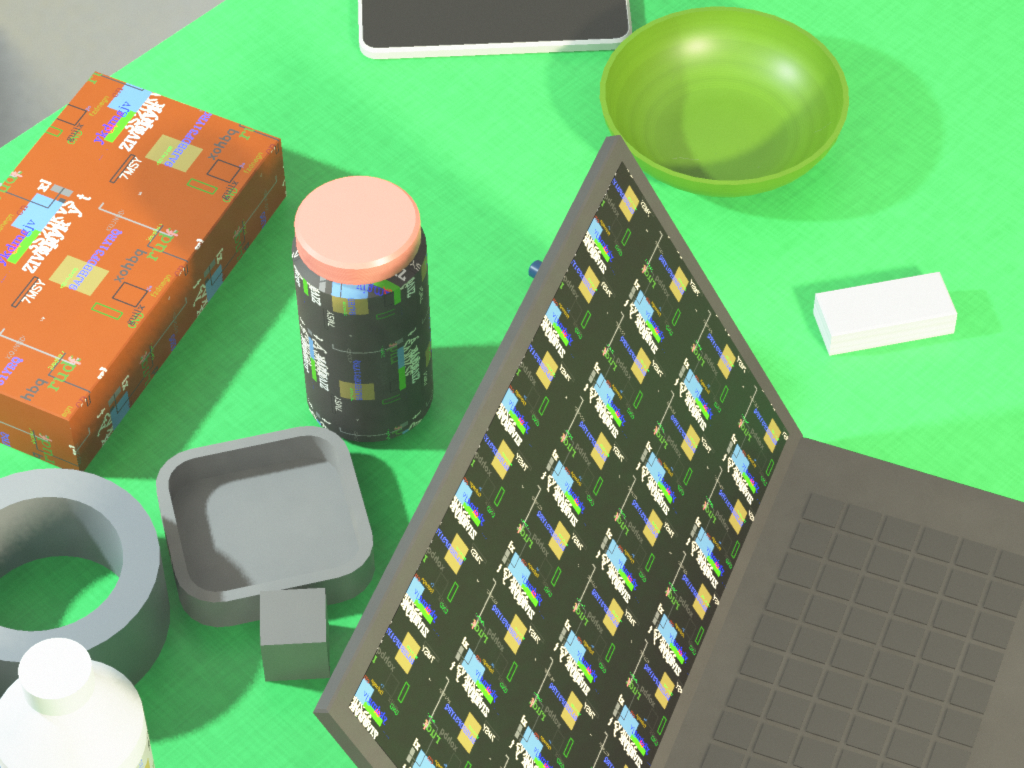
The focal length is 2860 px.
[request] What's the 3D distance the cube near (294, 634) to the point at (717, 103)? Measure in cm.
[reply] 42 cm
[request] What's the 3D distance the jar near (363, 308) to the box near (117, 255)? Measure in cm.
[reply] 17 cm
[request] What's the 3D distance the point at (647, 347) to the bowl near (724, 100)? Measure in cm.
[reply] 30 cm
[request] What's the 3D distance the point at (71, 83) to the point at (913, 610)? Measure in cm.
[reply] 167 cm
[request] What's the 3D distance the point at (659, 399) to the point at (42, 171)? Measure in cm.
[reply] 37 cm
